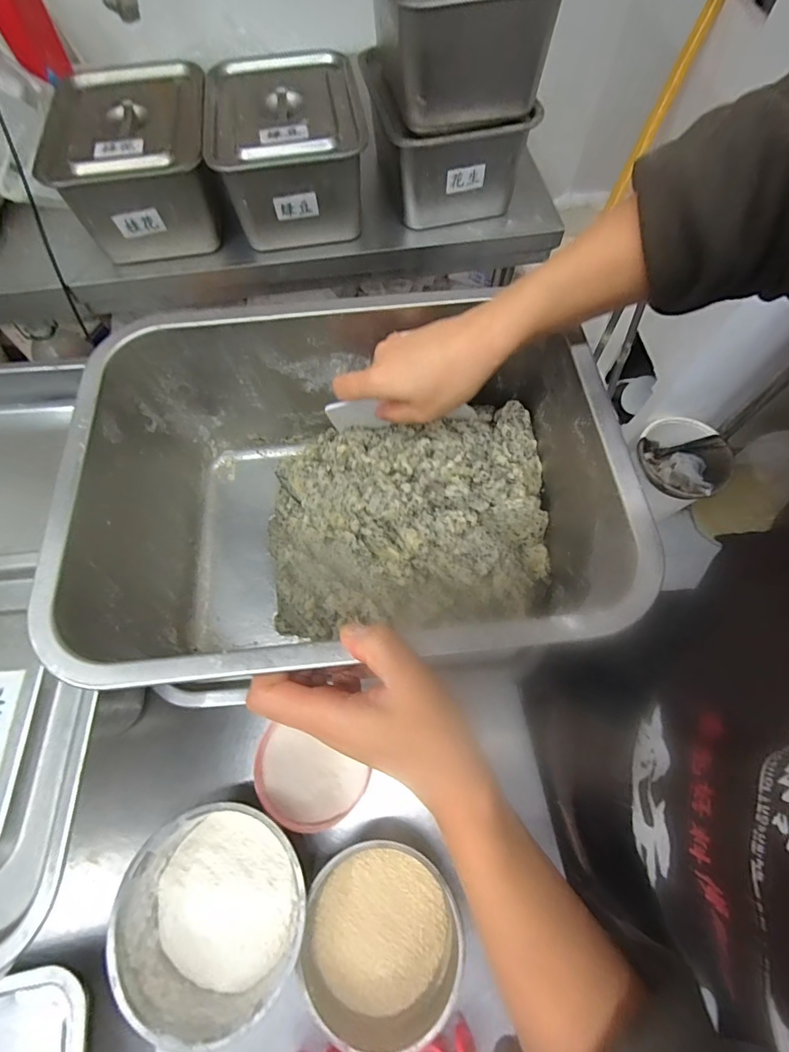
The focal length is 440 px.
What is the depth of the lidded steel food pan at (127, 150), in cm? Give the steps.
Opposite edges: (127, 66), (127, 264)
Physical size ≈ 36.6 cm
Size in pixels = 264 − 66 = 198 px
Distance from the camera = focal length × physical size / size in pixels = 440 × 36.6 / 198 = 81.3 cm
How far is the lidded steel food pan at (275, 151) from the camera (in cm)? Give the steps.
Opposite edges: (284, 54), (284, 249)
Physical size ≈ 36.5 cm
Size in pixels = 249 − 54 = 195 px
Distance from the camera = focal length × physical size / size in pixels = 440 × 36.5 / 195 = 82.4 cm
